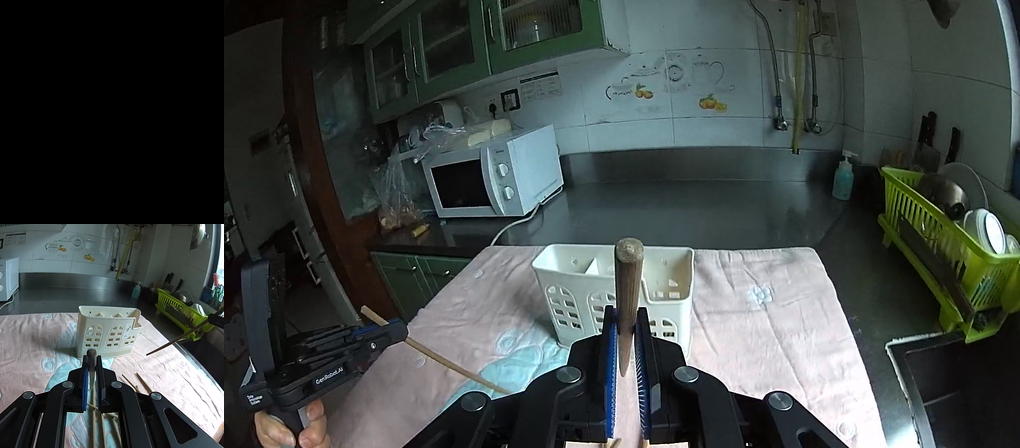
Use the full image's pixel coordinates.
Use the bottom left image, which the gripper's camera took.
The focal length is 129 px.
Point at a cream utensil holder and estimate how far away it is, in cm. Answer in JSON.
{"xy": [108, 334], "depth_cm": 34.0}
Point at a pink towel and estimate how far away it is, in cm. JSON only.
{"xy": [18, 350], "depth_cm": 34.2}
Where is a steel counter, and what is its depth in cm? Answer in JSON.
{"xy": [83, 292], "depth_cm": 98.9}
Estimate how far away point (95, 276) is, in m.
1.089
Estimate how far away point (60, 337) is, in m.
0.439
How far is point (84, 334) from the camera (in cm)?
32.9
